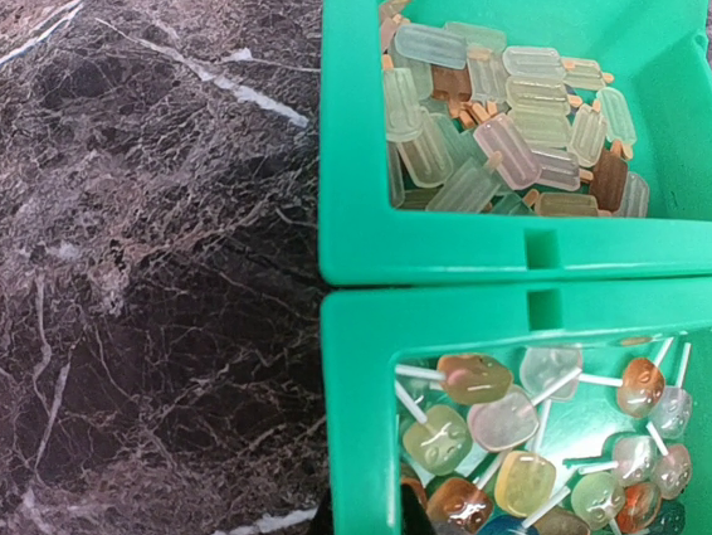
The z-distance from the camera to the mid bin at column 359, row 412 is 6.0 cm.
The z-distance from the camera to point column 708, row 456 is 12.5 cm.
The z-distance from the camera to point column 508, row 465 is 12.7 cm.
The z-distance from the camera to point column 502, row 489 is 12.5 cm.
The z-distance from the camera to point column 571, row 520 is 12.5 cm.
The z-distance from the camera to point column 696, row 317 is 6.7 cm.
